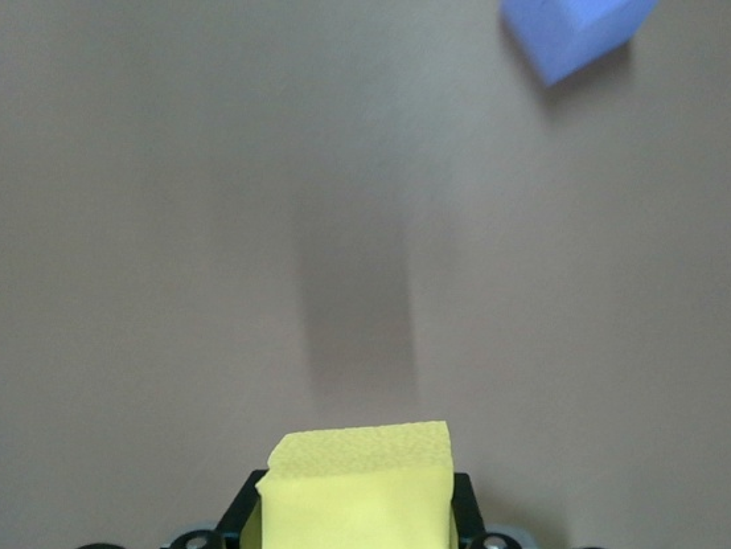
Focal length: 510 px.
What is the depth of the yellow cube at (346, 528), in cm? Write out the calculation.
Real size ~ 5.1 cm
Edge pixels: (262, 528), (454, 528)
Size in the image = 454 - 262 = 192 px
Distance from the camera = focal length * real size / size in the image = 510 * 5.1 / 192 = 13.5 cm
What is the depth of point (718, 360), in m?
0.310
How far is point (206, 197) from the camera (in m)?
0.325
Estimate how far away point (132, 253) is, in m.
0.326
